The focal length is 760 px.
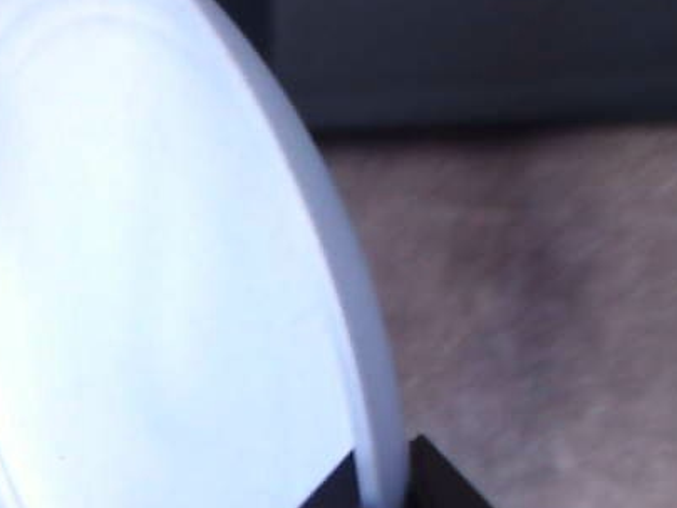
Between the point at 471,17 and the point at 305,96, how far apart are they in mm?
68

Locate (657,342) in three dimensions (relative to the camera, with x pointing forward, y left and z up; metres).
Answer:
(0.189, -0.082, -0.023)

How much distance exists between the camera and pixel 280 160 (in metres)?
0.09

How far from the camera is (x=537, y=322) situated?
0.21 meters

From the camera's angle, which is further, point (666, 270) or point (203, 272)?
point (666, 270)

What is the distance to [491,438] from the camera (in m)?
0.22

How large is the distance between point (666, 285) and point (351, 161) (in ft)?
0.39

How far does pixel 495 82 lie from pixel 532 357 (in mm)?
83

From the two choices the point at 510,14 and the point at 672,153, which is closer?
the point at 672,153

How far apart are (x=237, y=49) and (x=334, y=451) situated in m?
0.07

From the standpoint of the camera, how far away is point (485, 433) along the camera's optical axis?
0.22 m

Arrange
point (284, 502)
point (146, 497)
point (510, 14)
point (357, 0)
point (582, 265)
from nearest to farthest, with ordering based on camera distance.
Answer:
point (284, 502)
point (146, 497)
point (582, 265)
point (510, 14)
point (357, 0)

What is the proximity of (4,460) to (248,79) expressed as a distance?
172 millimetres

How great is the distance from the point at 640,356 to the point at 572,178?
5.3 centimetres

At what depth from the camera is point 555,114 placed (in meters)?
0.21

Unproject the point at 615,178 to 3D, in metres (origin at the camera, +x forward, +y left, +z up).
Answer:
(0.203, -0.075, 0.021)

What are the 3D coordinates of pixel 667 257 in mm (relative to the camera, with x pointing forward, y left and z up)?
(191, -85, -1)

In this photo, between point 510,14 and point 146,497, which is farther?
point 510,14

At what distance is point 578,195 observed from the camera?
209mm

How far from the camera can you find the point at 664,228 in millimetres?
192

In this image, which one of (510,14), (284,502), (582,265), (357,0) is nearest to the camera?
(284,502)

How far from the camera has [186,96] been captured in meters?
0.14

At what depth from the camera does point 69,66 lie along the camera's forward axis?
16.4cm
